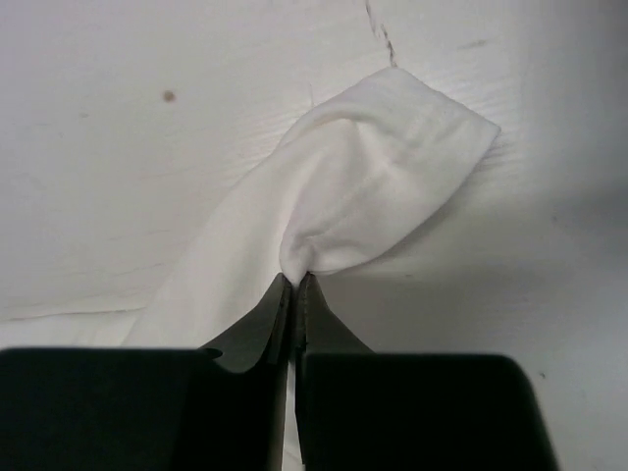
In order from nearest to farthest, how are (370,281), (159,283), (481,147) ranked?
(481,147) → (370,281) → (159,283)

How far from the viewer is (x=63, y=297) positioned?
0.717ft

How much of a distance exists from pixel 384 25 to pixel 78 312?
0.217 meters

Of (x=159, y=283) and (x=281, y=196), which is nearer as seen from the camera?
(x=281, y=196)

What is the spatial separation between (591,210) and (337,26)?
125mm

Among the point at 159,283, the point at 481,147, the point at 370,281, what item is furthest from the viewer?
the point at 159,283

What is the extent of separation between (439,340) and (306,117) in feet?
0.359

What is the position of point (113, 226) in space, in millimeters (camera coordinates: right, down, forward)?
(-107, -8, 204)

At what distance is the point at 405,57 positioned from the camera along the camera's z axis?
15.5 centimetres

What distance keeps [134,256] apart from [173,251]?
0.024 meters

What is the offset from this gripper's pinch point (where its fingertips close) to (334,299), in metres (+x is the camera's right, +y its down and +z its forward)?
(0.015, 0.010, 0.026)

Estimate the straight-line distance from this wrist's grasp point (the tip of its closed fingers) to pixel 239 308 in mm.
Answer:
36

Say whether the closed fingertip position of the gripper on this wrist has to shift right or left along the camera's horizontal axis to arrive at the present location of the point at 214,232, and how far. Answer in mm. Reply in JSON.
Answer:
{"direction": "left", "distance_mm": 39}

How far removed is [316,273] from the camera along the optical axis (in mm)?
158

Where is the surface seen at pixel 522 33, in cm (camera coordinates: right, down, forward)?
(7.8, -7.8, 14.3)

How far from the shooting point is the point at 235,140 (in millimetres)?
179

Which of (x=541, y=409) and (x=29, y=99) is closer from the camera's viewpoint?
(x=541, y=409)

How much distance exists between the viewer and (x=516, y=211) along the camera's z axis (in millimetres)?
151

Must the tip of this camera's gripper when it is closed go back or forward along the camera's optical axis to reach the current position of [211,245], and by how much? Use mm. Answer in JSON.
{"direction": "forward", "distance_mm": 24}

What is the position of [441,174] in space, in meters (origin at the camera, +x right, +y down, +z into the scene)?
(0.048, -0.025, 0.145)

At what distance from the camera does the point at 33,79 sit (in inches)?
8.09

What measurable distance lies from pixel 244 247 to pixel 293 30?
96 mm

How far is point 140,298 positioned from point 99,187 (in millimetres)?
63

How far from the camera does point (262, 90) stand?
173mm

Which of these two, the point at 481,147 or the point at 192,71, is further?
the point at 192,71

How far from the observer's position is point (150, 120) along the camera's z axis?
0.622ft

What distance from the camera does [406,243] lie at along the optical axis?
0.538 ft
